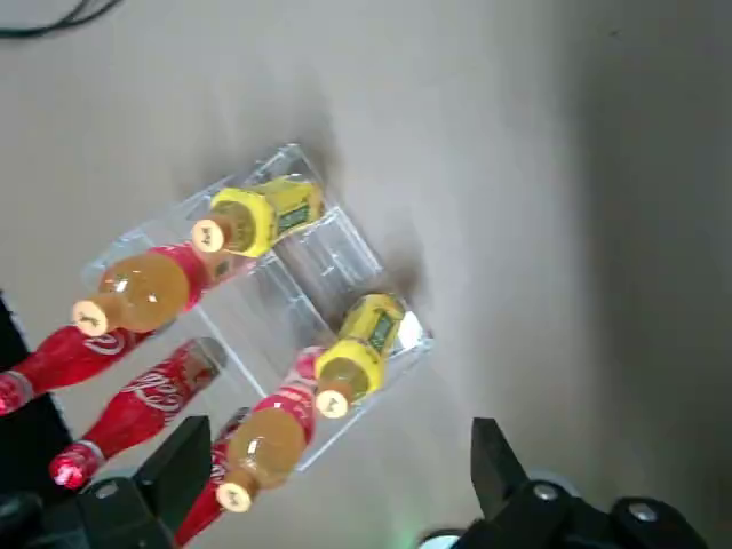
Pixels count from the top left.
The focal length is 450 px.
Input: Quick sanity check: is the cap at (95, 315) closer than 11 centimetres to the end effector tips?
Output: No
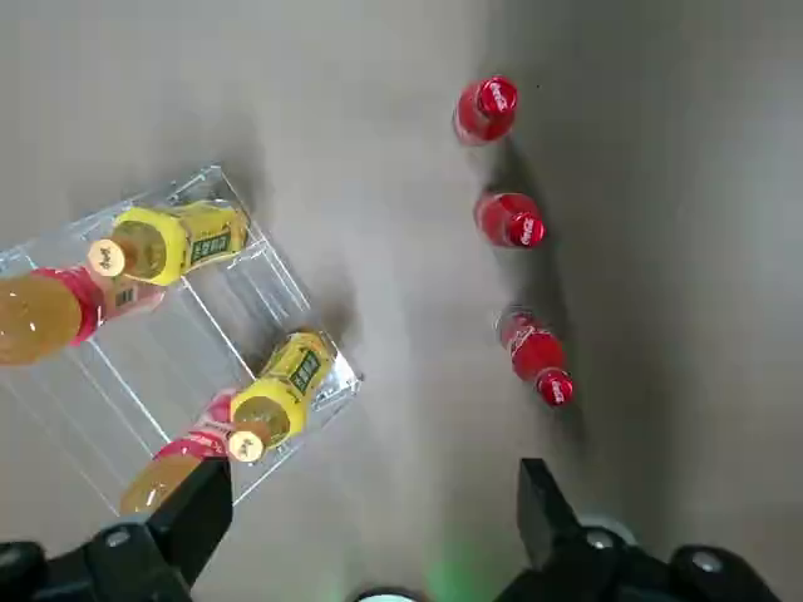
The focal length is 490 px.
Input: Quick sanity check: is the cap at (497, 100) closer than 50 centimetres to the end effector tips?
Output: Yes
